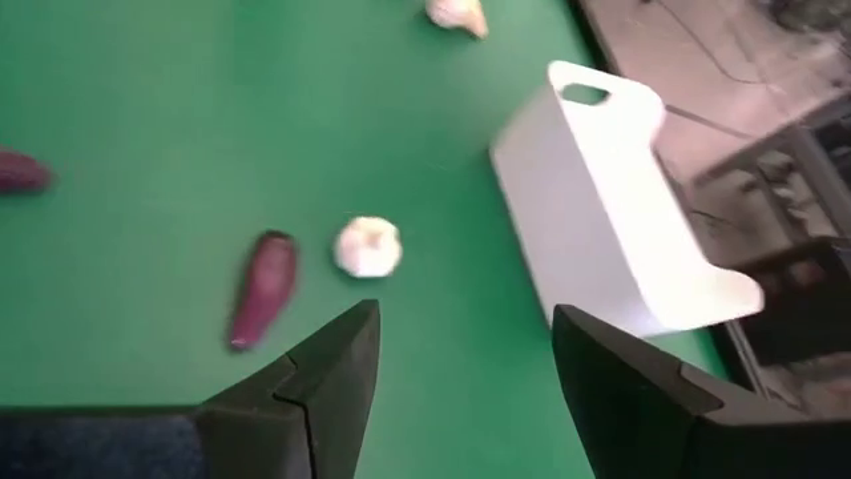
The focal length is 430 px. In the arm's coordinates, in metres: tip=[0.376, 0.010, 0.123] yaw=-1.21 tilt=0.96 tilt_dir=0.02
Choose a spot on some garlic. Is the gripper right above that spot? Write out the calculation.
Garlic: at (367, 246)
Going straight down, the gripper lands at: (333, 399)
Offset right in the image: about 0.004 m
Offset up in the image: about 0.073 m
Image right, in the arm's axes = (cos(yaw), sin(yaw)) = (cos(-1.21), sin(-1.21)) = (0.353, -0.936)
Image up, in the arm's axes = (-sin(yaw), cos(yaw)) = (0.936, 0.353)
Move = offset right * image right + offset up * image up = 0.004 * (0.353, -0.936) + 0.073 * (0.936, 0.353) = (0.070, 0.022) m
New position = tip + move = (0.376, 0.010) + (0.070, 0.022) = (0.446, 0.032) m
Length of the move = sqrt(0.070^2 + 0.022^2) = 0.073 m
Lined up (within 0.02 m)? 0.073 >= 0.02, so no
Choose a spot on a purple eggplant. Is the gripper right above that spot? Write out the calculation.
Purple eggplant: at (270, 274)
Going straight down, the gripper lands at: (333, 399)
Offset right in the image: about -0.041 m
Offset up in the image: about 0.049 m
Image right, in the arm's axes = (cos(yaw), sin(yaw)) = (cos(-1.21), sin(-1.21)) = (0.353, -0.936)
Image up, in the arm's axes = (-sin(yaw), cos(yaw)) = (0.936, 0.353)
Move = offset right * image right + offset up * image up = -0.041 * (0.353, -0.936) + 0.049 * (0.936, 0.353) = (0.031, 0.056) m
New position = tip + move = (0.376, 0.010) + (0.031, 0.056) = (0.407, 0.066) m
Length of the move = sqrt(0.031^2 + 0.056^2) = 0.064 m
Lined up (within 0.02 m)? 0.064 >= 0.02, so no
